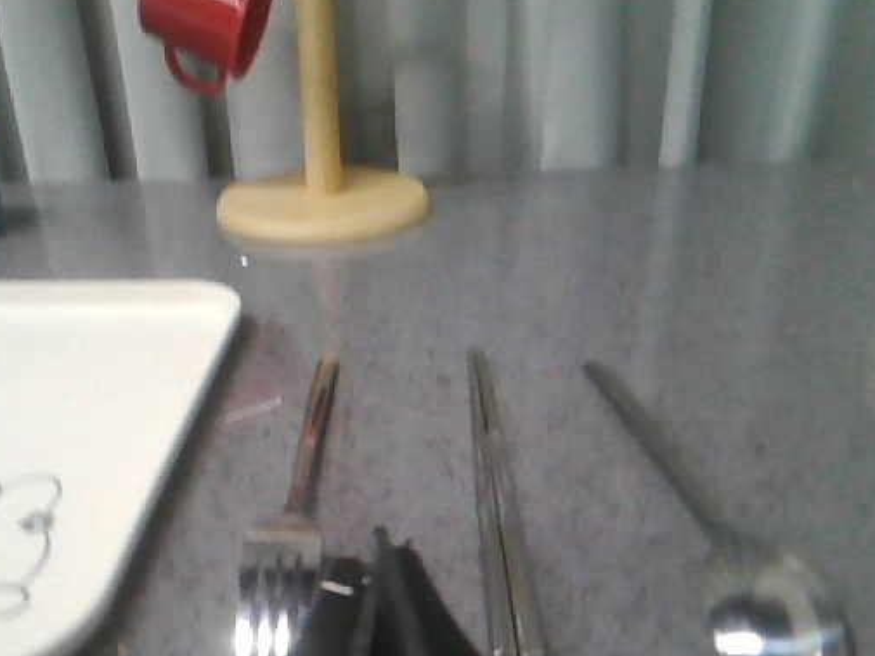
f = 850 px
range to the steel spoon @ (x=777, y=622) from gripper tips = 15.9 cm
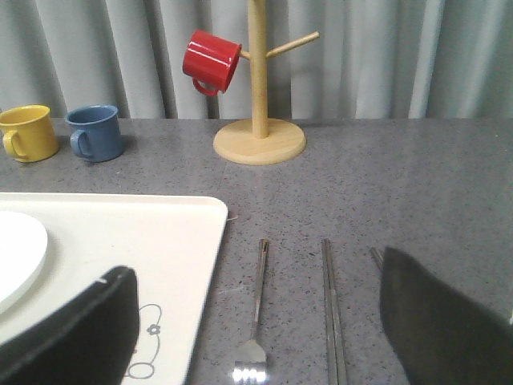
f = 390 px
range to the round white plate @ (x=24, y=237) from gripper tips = 41.5 cm
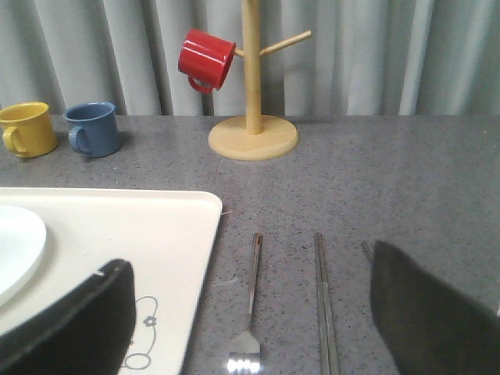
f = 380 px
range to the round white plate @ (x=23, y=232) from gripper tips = 41.4 cm
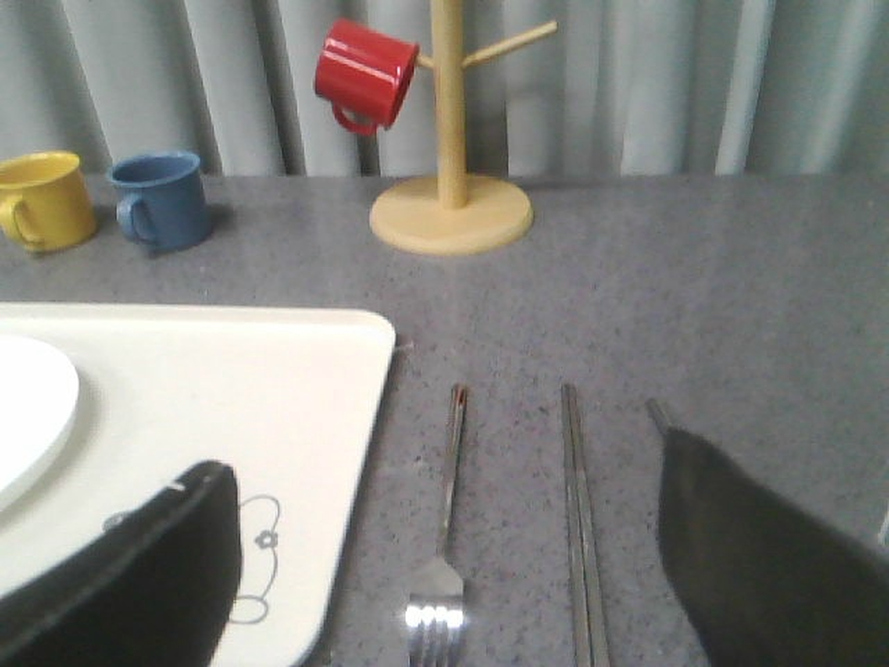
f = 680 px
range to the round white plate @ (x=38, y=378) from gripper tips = 41.1 cm
